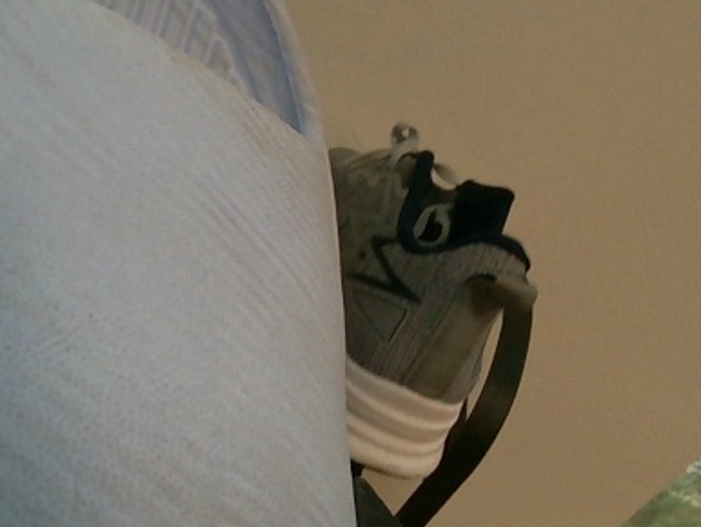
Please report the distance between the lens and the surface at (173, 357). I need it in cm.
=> 6.3cm
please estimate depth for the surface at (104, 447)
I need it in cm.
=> 5.7cm
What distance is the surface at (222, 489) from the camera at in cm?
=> 6.2cm
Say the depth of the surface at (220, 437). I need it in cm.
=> 6.3cm
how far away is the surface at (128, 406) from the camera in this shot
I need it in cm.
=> 5.9cm
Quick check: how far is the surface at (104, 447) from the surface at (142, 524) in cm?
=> 0.7cm
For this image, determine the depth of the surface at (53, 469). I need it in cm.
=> 5.5cm
